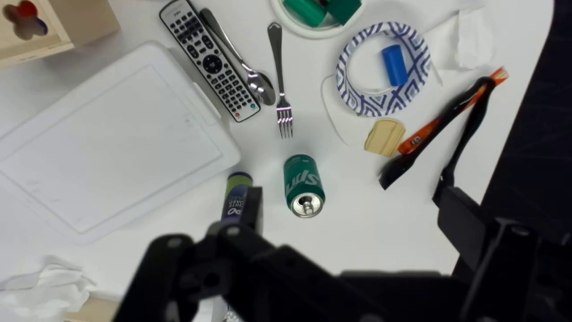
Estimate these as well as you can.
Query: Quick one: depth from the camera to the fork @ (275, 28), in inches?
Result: Roughly 19.7 inches from the viewpoint.
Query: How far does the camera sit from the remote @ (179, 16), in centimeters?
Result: That's 46.5 centimeters.
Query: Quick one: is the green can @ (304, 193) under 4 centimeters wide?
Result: no
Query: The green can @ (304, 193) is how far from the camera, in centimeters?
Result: It's roughly 52.1 centimeters from the lens.
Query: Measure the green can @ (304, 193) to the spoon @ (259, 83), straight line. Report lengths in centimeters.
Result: That's roughly 19.3 centimeters.
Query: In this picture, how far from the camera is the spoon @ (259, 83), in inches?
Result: Approximately 20.9 inches.
